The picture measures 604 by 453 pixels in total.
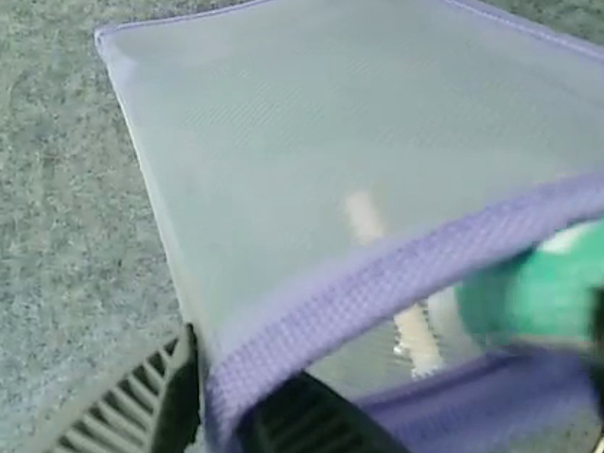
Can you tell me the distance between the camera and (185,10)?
281 mm

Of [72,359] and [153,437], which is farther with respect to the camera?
[72,359]

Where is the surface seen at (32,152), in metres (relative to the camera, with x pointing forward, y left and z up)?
(0.270, 0.114, 0.032)

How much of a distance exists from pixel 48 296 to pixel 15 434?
0.059 metres

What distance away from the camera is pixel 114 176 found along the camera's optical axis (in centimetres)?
27.2

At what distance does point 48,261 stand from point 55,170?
3.9 centimetres

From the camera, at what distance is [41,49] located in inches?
10.79

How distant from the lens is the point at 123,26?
27.7 centimetres

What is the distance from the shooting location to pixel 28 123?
27.1 centimetres

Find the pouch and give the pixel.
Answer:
(371, 111)

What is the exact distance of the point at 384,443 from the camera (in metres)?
0.098

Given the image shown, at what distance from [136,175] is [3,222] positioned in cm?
5.9

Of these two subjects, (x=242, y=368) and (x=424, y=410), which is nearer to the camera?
(x=242, y=368)

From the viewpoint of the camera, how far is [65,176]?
0.271m

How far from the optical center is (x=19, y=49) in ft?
0.897

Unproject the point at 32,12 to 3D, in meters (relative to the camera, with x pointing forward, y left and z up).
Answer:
(0.275, 0.116, 0.092)

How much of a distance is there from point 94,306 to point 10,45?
11.7cm

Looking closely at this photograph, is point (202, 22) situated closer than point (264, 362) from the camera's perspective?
No
